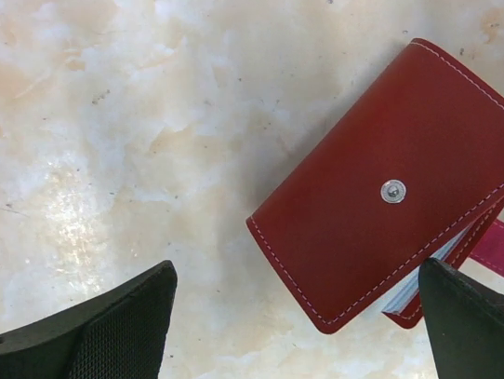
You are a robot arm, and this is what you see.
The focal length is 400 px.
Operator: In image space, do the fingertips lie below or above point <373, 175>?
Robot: below
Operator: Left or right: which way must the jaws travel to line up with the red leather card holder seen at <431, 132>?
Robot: right
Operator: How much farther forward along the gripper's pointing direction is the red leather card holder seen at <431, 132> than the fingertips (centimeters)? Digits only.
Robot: 4
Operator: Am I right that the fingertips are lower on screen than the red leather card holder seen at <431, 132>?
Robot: yes
